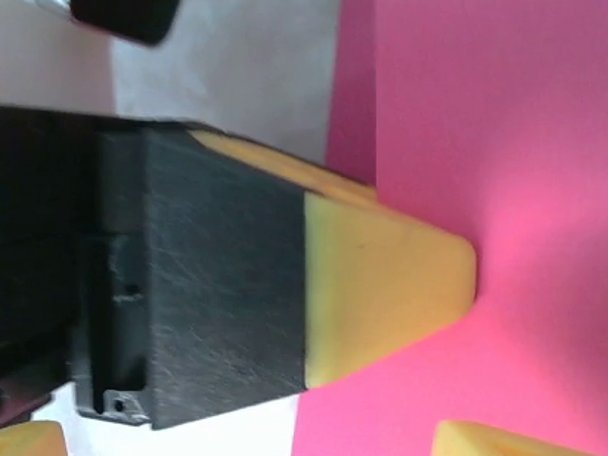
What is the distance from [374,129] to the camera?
6.50 inches

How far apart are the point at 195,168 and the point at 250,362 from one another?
0.034 m

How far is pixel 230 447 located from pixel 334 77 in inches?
5.85

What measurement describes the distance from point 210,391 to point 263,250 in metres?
0.027

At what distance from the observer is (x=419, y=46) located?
0.153 meters

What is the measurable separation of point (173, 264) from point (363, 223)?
3.3 cm

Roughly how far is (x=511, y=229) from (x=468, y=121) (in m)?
0.028

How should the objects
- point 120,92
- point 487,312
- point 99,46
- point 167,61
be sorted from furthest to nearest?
1. point 120,92
2. point 167,61
3. point 487,312
4. point 99,46

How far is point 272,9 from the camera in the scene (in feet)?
0.604

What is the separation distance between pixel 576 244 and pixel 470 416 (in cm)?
5.4

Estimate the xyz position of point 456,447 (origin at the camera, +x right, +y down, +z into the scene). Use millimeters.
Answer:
(22, 32, 85)

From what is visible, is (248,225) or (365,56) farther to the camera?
(365,56)

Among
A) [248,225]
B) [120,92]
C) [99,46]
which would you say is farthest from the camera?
[120,92]

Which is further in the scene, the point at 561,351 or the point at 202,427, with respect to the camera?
the point at 202,427

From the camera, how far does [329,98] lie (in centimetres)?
17.4

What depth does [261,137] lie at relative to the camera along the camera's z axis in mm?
194

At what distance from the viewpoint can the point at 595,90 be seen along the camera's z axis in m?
0.128

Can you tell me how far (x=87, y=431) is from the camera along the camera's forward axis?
315 millimetres

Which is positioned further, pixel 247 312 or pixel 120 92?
pixel 120 92

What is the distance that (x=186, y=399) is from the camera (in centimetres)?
10.2

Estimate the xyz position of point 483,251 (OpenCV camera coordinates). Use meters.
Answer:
(0.044, 0.006, 0.148)

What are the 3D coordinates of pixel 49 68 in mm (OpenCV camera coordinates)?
(-54, -34, 118)

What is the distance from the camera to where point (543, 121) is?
0.444 feet
